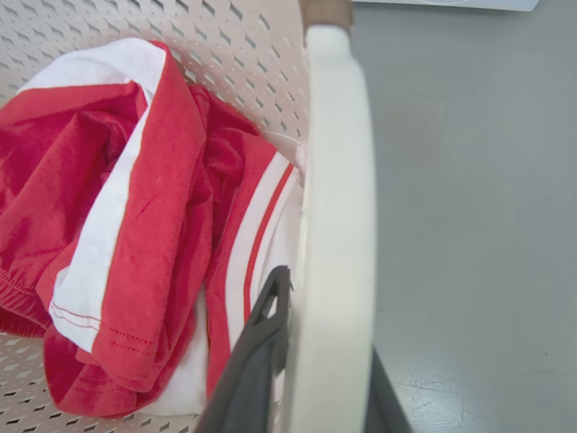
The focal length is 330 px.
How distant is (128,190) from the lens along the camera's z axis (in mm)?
140

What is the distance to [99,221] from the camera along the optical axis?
13.9cm

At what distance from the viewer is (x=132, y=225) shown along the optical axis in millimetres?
137

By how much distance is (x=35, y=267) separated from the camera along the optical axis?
6.39 inches
